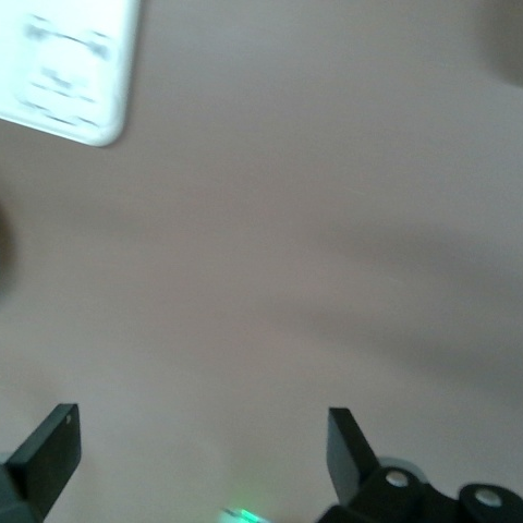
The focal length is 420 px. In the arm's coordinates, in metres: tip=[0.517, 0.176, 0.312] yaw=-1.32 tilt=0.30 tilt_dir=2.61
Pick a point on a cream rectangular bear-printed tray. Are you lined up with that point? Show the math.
Cream rectangular bear-printed tray: pixel (39, 64)
Spot straight below the gripper: (284, 225)
Error right in the image ≈ -0.267 m
Error up in the image ≈ 0.168 m
Image right, in the arm's axes = (cos(yaw), sin(yaw)) = (cos(-1.32), sin(-1.32)) = (0.248, -0.969)
Image up, in the arm's axes = (-sin(yaw), cos(yaw)) = (0.969, 0.248)
Move = error right × image right + error up × image up = -0.267 × (0.248, -0.969) + 0.168 × (0.969, 0.248) = (0.097, 0.300) m
Target = tip + move = (0.517, 0.176) + (0.097, 0.300) = (0.614, 0.476) m
Distance to move = √(0.097² + 0.300²) = 0.315 m
Lined up (within 0.02 m)? 0.315 ≥ 0.02, so no
